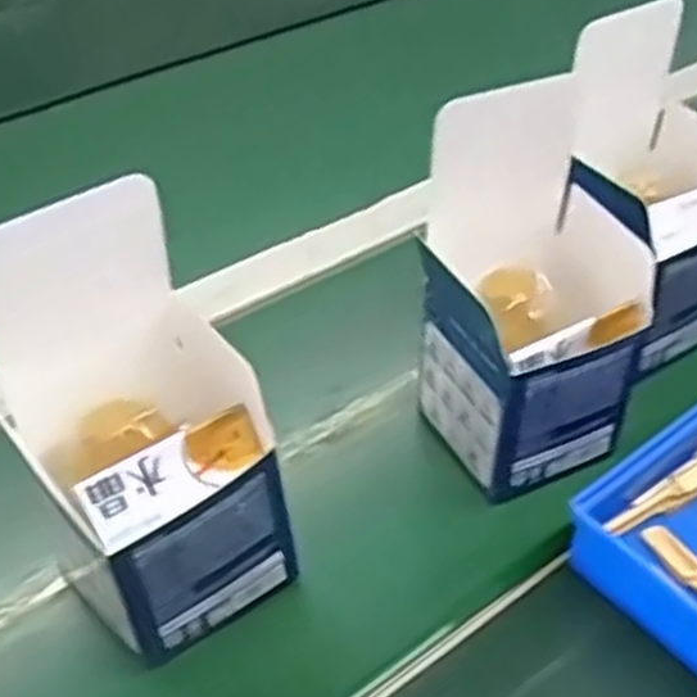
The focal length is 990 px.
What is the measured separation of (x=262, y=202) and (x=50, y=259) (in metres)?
0.509

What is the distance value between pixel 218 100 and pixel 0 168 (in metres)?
0.196

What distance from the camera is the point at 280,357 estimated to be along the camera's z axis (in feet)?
1.903

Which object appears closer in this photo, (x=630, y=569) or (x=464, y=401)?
(x=630, y=569)

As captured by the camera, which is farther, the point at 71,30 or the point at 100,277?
the point at 71,30

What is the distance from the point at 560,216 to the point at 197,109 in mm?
461

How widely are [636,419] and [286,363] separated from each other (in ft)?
0.934

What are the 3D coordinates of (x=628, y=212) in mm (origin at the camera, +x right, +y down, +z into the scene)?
(139, -67, 487)

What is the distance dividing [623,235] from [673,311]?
0.105 metres

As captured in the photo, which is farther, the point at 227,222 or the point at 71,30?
the point at 71,30

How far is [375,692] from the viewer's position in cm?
43.7

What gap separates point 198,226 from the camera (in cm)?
91.4

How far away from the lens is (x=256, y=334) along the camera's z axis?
1.907 feet

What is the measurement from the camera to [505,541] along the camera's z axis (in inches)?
21.15

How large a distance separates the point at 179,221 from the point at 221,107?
111mm

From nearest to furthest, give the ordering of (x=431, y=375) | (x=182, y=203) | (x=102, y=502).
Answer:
(x=102, y=502)
(x=431, y=375)
(x=182, y=203)

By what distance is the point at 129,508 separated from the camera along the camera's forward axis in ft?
1.316

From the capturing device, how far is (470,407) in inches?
19.47

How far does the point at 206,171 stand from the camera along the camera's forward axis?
89.7 cm

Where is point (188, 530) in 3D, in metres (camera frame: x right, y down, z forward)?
(-0.064, 0.073, 0.395)

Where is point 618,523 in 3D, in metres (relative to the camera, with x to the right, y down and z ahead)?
(0.132, 0.086, 0.473)

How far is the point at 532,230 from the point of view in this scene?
506 mm

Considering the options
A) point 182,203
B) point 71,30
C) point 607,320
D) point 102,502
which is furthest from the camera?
point 71,30
